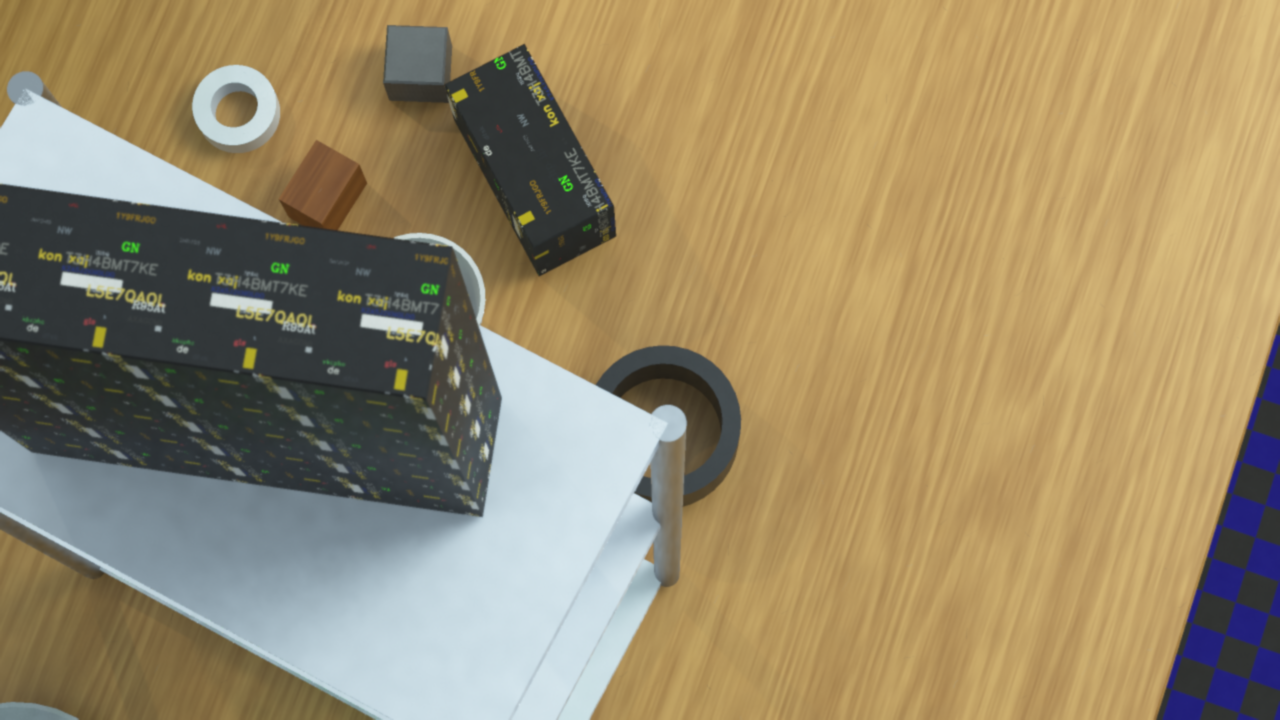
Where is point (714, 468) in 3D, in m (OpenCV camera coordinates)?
(0.048, 0.070, 1.597)

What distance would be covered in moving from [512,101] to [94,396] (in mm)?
718

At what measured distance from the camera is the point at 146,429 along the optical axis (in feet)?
3.27

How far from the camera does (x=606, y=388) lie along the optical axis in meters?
1.61

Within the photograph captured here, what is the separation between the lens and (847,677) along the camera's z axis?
5.301 feet

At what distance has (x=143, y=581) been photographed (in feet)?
3.60

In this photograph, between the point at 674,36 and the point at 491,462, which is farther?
the point at 674,36

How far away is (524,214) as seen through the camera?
160.3 cm

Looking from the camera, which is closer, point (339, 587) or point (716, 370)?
point (339, 587)

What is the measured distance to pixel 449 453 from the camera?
944 mm

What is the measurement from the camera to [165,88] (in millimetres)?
1705

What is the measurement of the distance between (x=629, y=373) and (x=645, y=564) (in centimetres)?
12.5

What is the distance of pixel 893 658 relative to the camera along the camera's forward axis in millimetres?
1618

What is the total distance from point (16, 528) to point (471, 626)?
0.43 m

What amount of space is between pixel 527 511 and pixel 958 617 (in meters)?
0.59

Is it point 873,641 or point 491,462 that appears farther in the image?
point 873,641

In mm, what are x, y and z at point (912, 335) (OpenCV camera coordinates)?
(182, -16, 1663)
